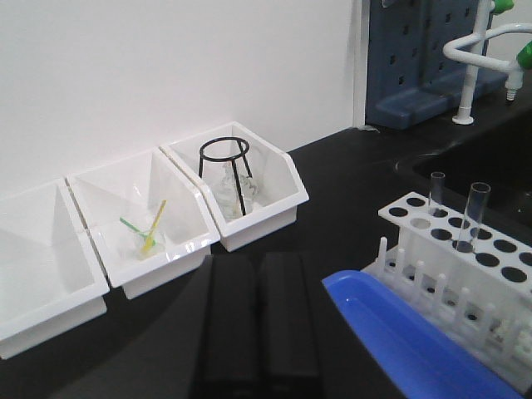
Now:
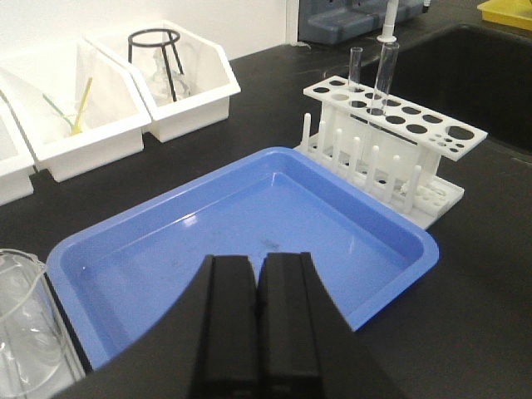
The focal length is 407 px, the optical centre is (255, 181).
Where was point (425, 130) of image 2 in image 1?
[524, 276]
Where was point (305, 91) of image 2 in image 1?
[380, 211]
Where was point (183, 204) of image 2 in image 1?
hidden
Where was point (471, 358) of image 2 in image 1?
out of view
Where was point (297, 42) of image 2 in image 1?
[364, 126]
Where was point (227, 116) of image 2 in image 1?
[294, 220]
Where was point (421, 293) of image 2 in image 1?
out of view
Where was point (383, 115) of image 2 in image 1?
[473, 253]
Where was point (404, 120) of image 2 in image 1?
[498, 261]
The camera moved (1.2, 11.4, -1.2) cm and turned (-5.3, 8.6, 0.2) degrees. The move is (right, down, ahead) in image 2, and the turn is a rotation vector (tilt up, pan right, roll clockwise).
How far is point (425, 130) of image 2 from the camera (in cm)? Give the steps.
In image 1: (524, 276)
Lens distortion: small
Without the rotation = (524, 276) rotated by (5.3, -8.6, -0.2) degrees = (440, 230)
Parallax in y = 230 − 130 = 100 px
Pixels from centre = 230 − 181 = 49 px
Depth = (focal length × move down − pixels from centre × move ahead) / parallax = (407 × 11.4 − 49 × (-1.2)) / 100 = (4639.8 − (-58.8)) / 100 = 4698.6 / 100 = 47.0 cm
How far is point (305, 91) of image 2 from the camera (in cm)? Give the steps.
In image 1: (380, 211)
Lens distortion: small
Without the rotation = (380, 211) rotated by (5.3, -8.6, -0.2) degrees = (315, 173)
Parallax in y = 173 − 91 = 82 px
Pixels from centre = 173 − 181 = -8 px
Depth = (focal length × move down − pixels from centre × move ahead) / parallax = (407 × 11.4 − (-8) × (-1.2)) / 82 = (4639.8 − 9.6) / 82 = 4630.2 / 82 = 56.5 cm
